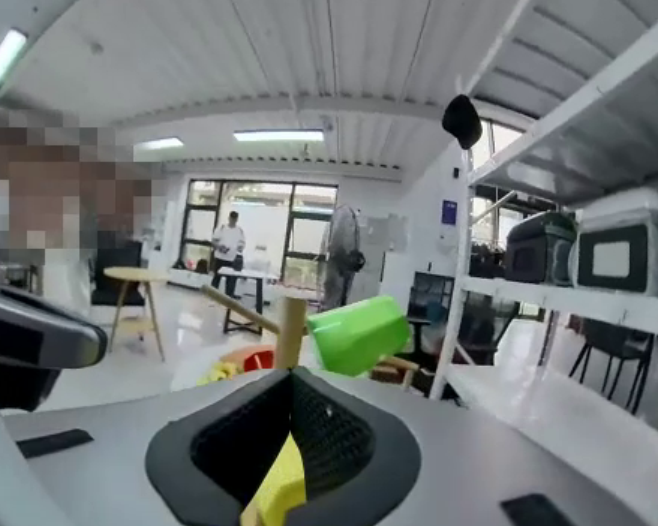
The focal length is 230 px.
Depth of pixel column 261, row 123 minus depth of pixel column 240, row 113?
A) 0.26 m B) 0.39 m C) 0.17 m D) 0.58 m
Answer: D
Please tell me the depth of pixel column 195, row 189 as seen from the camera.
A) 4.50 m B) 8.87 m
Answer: A
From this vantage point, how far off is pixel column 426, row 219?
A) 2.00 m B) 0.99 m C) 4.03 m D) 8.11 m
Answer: C
